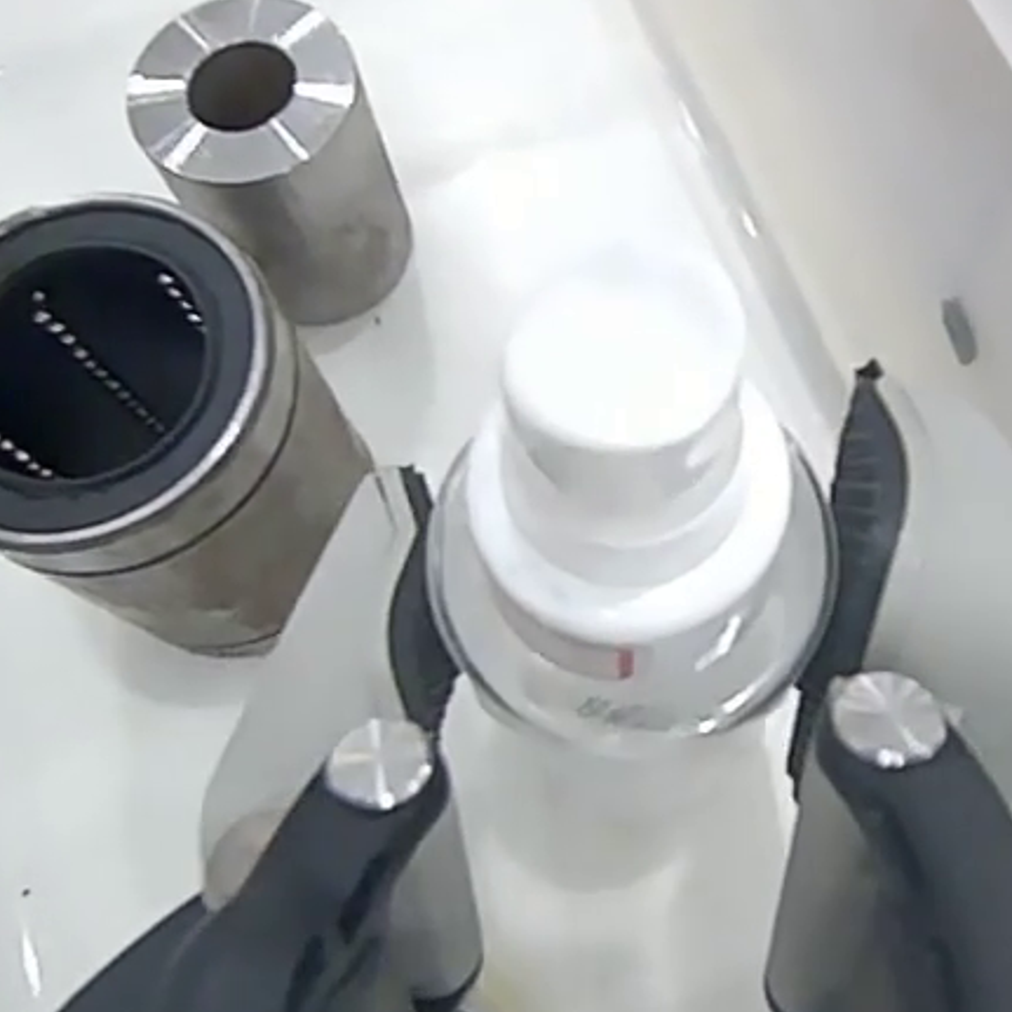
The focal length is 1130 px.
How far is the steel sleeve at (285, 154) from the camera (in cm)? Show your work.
Physical size ≈ 5.9 cm
Edges: (186, 9), (384, 298)
Apparent size = √((384 − 186)² + (298 − 9)²) = 350 px
Depth = focal length × physical size ÷ apparent size = 1130 × 5.9 ÷ 350 = 19.0 cm
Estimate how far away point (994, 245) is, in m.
0.146
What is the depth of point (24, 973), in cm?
18.4
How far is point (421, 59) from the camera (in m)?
0.245
